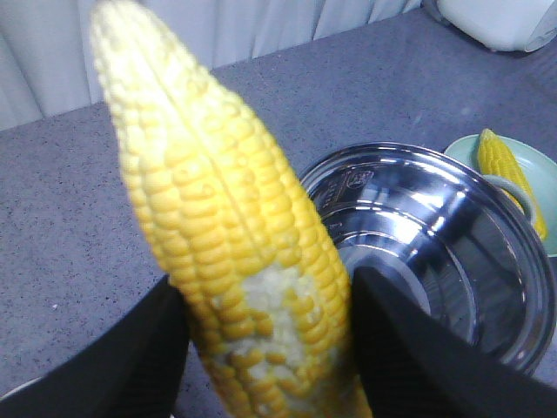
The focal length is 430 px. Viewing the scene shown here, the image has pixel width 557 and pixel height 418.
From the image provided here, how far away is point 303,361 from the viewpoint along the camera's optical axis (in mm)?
96

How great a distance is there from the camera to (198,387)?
0.394 metres

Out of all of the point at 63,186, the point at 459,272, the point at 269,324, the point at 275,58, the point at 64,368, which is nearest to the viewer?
the point at 64,368

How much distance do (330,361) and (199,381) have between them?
0.363 meters

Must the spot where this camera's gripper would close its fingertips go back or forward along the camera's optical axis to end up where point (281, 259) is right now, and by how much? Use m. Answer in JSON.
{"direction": "back", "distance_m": 0.023}

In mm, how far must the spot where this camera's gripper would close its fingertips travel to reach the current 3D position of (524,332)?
294

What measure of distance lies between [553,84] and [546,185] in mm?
265

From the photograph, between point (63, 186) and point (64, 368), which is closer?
point (64, 368)

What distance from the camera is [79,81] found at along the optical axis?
21.73 inches

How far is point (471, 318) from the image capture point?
1.324 feet

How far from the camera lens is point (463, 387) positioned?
0.214ft

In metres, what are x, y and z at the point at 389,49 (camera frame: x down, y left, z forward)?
(-0.249, -0.212, 0.756)

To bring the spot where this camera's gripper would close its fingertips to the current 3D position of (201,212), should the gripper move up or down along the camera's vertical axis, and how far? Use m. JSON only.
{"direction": "up", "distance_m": 0.025}

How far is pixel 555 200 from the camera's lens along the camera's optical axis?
568 millimetres

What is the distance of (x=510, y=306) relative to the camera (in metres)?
0.360

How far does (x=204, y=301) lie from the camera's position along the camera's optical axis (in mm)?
99

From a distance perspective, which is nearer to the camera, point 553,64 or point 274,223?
point 274,223

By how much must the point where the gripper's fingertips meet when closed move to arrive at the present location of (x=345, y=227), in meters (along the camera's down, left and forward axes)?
(0.010, -0.083, 0.348)

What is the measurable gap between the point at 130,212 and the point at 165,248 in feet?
1.354

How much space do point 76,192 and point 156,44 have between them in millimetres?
447

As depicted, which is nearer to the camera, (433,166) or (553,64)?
(433,166)

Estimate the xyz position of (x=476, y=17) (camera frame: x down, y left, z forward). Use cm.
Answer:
(-30.7, -36.9, 76.6)

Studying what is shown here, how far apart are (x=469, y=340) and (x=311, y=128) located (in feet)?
1.116

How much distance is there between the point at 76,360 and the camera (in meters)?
0.079

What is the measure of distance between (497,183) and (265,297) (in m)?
0.405

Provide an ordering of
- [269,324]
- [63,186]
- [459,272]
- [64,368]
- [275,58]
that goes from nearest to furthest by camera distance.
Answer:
1. [64,368]
2. [269,324]
3. [459,272]
4. [63,186]
5. [275,58]

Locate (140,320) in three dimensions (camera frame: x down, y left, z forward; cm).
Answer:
(2.7, 2.7, 9.0)
